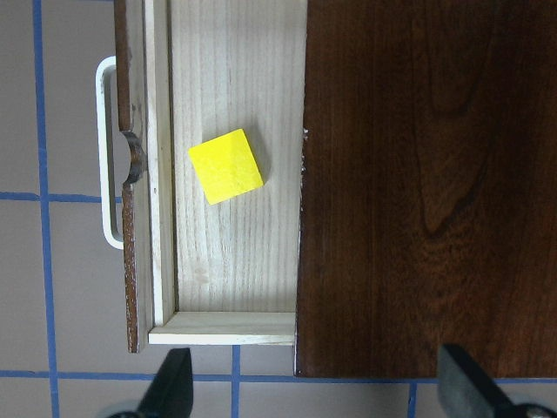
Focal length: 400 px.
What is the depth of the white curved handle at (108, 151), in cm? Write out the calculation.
Actual size ≈ 16.0 cm
Edges: (105, 58), (112, 246)
Size in pixels = √((112 − 105)² + (246 − 58)²) = 188 px
Depth = focal length × actual size / size in pixels = 400 × 16.0 / 188 = 34.0 cm
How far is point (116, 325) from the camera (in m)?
0.529
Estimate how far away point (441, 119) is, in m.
0.293
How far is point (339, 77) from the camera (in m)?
0.287
